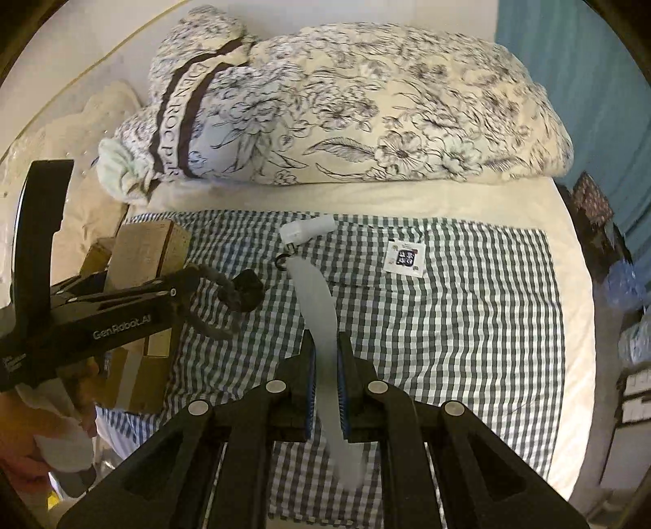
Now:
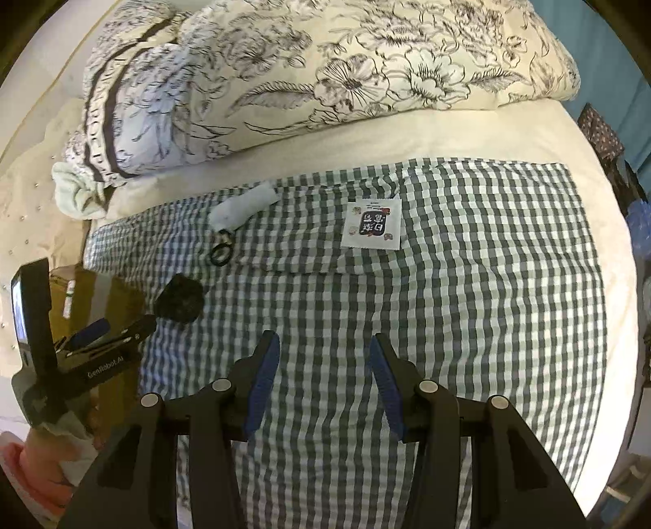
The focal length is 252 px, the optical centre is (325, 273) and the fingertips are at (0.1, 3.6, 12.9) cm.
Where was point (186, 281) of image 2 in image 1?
[253, 277]
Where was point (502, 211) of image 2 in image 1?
[491, 260]
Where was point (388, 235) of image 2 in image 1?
[415, 267]
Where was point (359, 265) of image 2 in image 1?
[394, 284]
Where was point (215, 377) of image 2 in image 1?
[267, 357]
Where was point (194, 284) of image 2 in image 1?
[257, 281]
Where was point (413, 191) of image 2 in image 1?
[433, 240]
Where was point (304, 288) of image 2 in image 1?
[353, 296]
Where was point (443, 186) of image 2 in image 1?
[454, 239]
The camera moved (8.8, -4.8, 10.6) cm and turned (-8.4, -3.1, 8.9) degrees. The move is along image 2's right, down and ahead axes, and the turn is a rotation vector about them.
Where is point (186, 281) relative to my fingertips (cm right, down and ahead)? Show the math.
Same point in image 1: (253, 277)
Lens distortion: too large to triangulate
Estimated depth ≈ 30.9 cm
Right of the camera ≈ -19.2 cm
Down from the camera ≈ 1.1 cm
From the fingertips = (right, down, depth) − fingertips = (-19.2, 1.1, 30.9) − (0.1, 3.6, 12.9) = (-19.3, -2.5, 18.0) cm
Between the fingers? no
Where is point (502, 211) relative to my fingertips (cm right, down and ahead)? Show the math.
Same point in image 1: (491, 260)
Lens distortion: too large to triangulate
Estimated depth ≈ 23.8 cm
Right of the camera ≈ 20.8 cm
Down from the camera ≈ -7.3 cm
From the fingertips = (right, down, depth) − fingertips = (20.8, -7.3, 23.8) − (0.1, 3.6, 12.9) = (20.7, -10.9, 10.9) cm
Between the fingers? no
